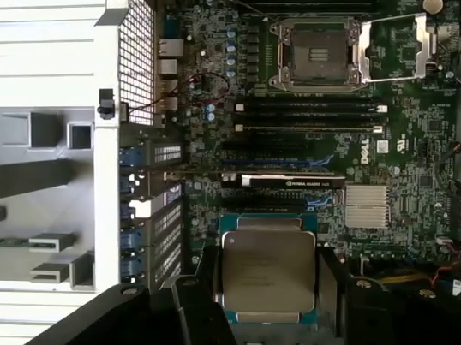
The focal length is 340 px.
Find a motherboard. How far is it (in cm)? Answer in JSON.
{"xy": [313, 104], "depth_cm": 35.5}
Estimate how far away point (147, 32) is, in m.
0.311
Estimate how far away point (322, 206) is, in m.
0.362
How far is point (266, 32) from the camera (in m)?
0.356
